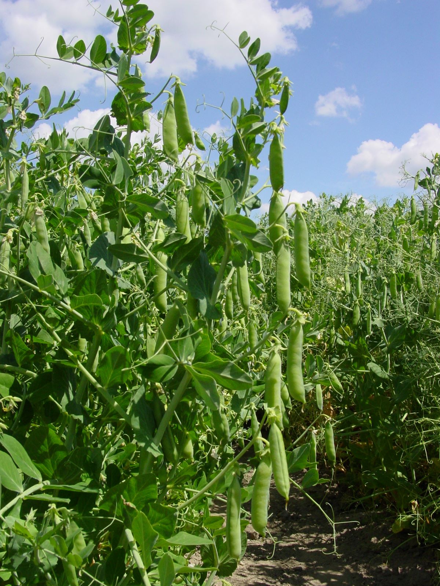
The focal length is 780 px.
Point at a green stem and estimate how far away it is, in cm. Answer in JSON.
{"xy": [166, 421], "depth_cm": 66.2}
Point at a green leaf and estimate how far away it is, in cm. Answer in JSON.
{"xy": [224, 374], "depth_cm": 62.9}
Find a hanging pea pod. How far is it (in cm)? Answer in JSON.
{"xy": [160, 278], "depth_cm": 70.8}
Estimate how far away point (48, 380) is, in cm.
72.1
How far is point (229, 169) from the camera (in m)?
0.724
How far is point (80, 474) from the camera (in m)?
0.675
